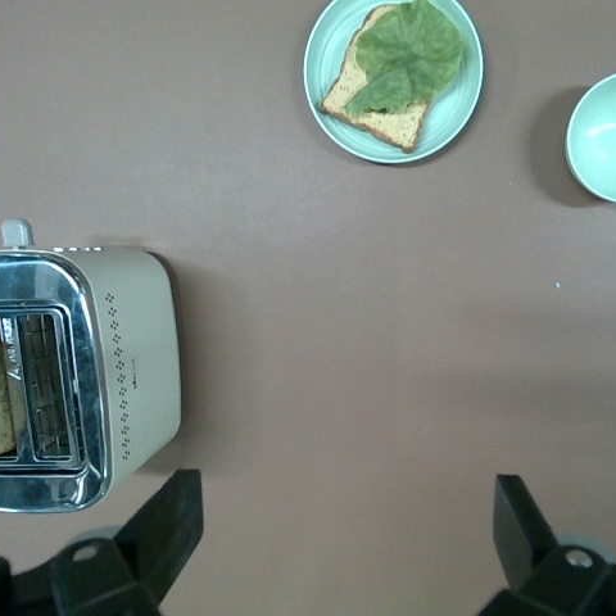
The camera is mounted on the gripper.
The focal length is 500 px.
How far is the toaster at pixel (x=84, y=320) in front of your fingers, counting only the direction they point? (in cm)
28.5
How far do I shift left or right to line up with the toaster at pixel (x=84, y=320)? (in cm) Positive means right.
-25.8
